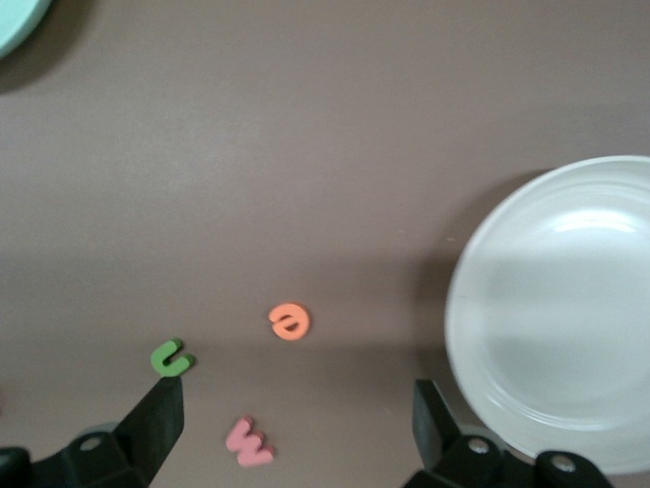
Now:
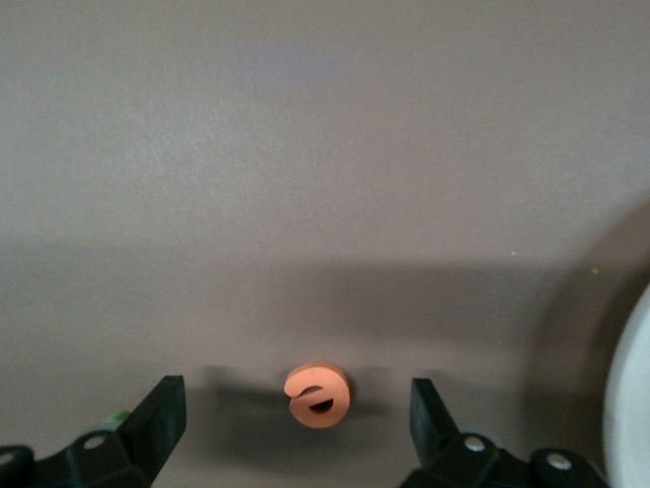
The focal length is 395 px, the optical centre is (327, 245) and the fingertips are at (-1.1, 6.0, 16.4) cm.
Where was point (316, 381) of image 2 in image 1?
[289, 312]
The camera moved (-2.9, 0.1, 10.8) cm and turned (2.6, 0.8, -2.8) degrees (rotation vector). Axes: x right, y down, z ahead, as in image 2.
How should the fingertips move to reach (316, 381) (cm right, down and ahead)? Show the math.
Match in image 1: (289, 312)
Lens distortion: small
Without the rotation = (289, 312) rotated by (-2.6, -0.8, 2.8) degrees = (279, 329)
Shift in y = 329 - 381 = -52 px
Pixels from centre = 329 - 245 = 84 px
Depth = (focal length * move down - pixels from centre * move ahead) / shift = (395 * 0.1 - 84 * 10.8) / (-52) = (39.5 - 907.2) / (-52) = -867.7 / (-52) = 16.7 cm
Right of the camera = (x - centre x) * depth / focal length = (316 - 327) * 16.7 / 395 = -0.5 cm
Down from the camera = (y - centre y) * depth / focal length = (381 - 245) * 16.7 / 395 = 5.7 cm
Offset = (right, down, depth) - fingertips = (-0.5, 5.7, 16.7) - (-1.1, 6.0, 16.4) = (0.6, -0.3, 0.3) cm
Between the fingers? yes
